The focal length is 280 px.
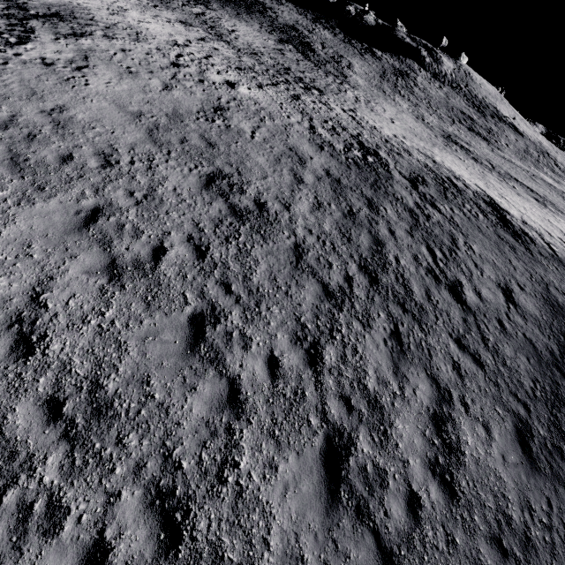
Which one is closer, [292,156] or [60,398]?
[60,398]

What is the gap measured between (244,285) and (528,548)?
8675 mm

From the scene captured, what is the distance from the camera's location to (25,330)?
5.35 meters

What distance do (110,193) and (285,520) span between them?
8.86 m

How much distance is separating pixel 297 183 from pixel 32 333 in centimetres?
997

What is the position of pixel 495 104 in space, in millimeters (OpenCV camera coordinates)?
(50092, -41796, 66375)

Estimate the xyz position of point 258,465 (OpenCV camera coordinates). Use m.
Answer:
(-0.47, 3.52, 5.43)

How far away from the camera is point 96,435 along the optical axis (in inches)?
192

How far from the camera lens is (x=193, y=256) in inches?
305

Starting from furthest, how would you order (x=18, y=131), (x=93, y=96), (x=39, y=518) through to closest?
(x=93, y=96)
(x=18, y=131)
(x=39, y=518)

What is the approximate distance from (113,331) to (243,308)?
115 inches

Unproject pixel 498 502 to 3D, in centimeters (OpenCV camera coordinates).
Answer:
(495, 506, 648)

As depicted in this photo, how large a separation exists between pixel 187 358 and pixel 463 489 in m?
6.88

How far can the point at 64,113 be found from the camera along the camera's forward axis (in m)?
9.30

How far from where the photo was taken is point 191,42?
69.2 feet

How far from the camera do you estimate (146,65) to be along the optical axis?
14023 millimetres

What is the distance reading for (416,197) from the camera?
15344 mm

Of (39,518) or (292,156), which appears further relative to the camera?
(292,156)

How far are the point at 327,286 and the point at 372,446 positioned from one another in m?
4.38

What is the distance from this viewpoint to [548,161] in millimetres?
53844

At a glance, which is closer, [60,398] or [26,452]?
[26,452]

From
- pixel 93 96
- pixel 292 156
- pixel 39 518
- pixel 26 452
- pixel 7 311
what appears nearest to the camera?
pixel 39 518

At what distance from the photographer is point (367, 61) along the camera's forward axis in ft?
168
